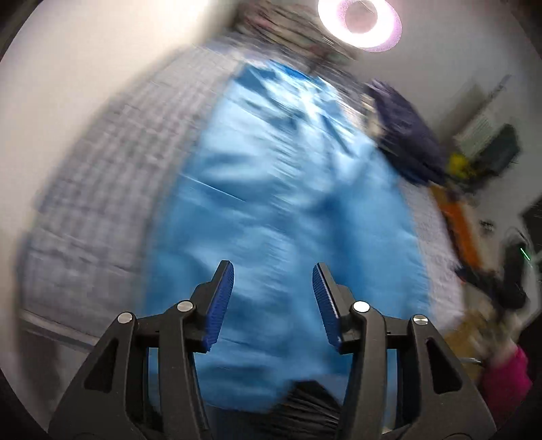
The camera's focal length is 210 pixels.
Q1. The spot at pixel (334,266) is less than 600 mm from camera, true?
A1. yep

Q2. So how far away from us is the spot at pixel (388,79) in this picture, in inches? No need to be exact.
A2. Its depth is about 55 in.

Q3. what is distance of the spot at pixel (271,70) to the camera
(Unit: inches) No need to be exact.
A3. 19 in or so.

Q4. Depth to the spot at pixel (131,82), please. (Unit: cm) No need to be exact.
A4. Looks like 28 cm.

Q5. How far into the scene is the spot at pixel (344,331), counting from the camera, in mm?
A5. Depth: 65 mm.

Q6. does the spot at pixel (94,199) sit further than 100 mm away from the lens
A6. yep

